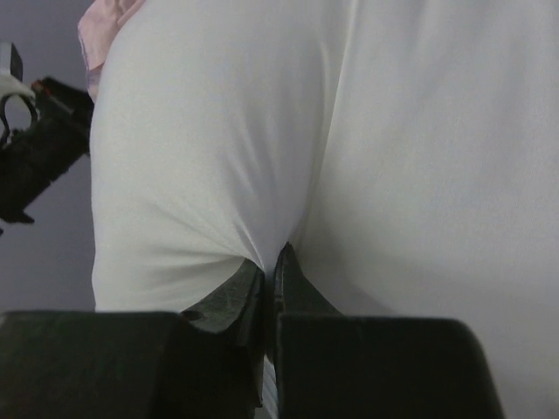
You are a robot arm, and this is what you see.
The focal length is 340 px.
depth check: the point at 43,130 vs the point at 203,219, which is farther The point at 43,130
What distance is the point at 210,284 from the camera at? About 153 mm
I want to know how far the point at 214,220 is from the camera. About 136 mm
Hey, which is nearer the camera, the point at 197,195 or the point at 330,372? The point at 330,372
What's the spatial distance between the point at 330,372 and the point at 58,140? About 439 mm
